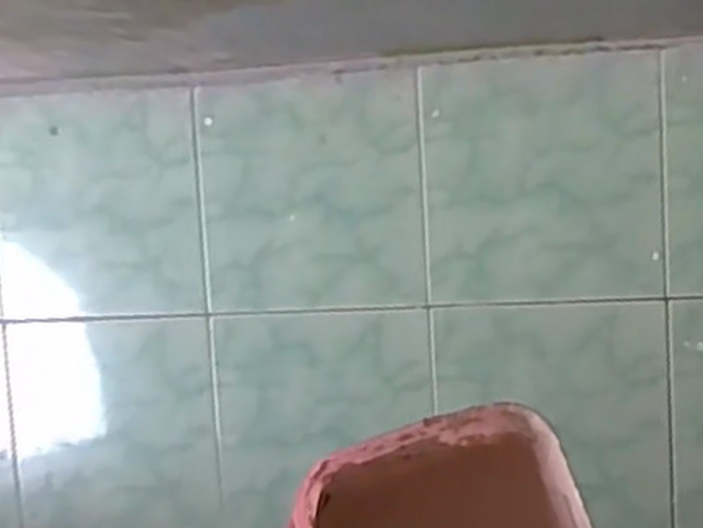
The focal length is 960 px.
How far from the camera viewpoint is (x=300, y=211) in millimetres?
1261

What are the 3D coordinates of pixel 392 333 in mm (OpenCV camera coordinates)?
(60, 91, 1235)

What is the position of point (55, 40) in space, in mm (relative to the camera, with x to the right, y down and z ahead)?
(-306, -237, 1164)

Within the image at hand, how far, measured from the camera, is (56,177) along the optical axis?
1392 mm

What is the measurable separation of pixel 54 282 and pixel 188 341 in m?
0.221

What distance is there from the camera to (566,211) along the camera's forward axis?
3.682 ft

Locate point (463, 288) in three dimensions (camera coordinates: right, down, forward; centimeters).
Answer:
(14.9, 3.3, 122.0)

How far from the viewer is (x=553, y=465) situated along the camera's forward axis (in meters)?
0.377

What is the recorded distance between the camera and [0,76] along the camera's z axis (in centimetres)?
144.9

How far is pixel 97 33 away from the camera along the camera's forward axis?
3.704 feet

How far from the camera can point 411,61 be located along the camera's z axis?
1212 millimetres

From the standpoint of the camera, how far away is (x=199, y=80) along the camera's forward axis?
132.8 centimetres

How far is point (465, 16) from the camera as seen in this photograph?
3.840 feet

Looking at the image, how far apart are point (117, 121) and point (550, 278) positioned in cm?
62.5

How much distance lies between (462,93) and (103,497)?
2.395ft
